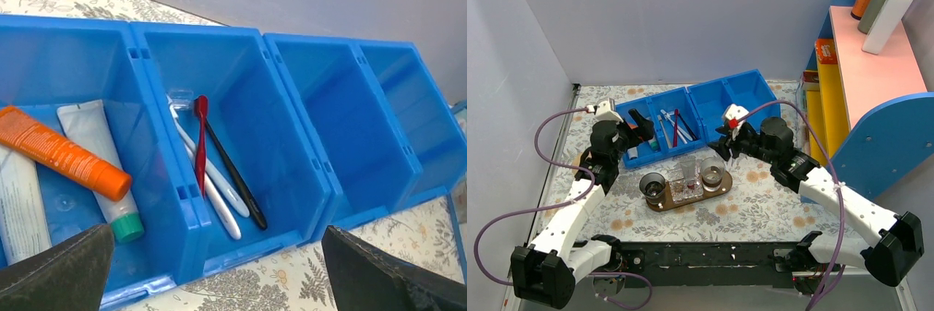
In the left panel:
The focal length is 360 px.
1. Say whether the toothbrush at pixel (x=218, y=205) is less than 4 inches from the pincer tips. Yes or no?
no
